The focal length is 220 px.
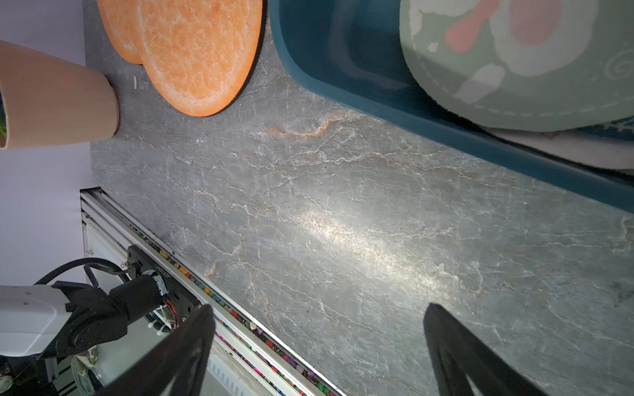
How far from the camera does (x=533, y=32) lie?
0.137 meters

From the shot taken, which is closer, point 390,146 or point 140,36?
point 390,146

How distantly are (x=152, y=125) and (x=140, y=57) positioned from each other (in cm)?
8.4

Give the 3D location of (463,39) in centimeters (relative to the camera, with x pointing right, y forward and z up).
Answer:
(10.1, 15.3, 9.9)

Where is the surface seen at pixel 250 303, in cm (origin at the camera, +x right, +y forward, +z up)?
(-9.2, 30.9, -14.2)

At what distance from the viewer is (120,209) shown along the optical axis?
441 mm

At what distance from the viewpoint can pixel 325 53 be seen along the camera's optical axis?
0.623 feet

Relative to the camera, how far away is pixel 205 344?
0.092 meters

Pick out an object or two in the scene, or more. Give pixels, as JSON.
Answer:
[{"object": "teal storage box", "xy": [446, 126]}]

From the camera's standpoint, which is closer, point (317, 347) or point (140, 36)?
point (317, 347)

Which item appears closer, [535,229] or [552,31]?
[552,31]

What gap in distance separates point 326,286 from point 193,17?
1.058 ft

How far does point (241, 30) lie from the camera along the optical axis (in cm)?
23.0

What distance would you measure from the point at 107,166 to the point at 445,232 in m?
0.566

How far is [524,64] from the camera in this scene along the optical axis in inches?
5.59

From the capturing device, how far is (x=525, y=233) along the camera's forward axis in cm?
16.2

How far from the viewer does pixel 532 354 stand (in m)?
0.174

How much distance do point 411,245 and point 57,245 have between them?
772 millimetres
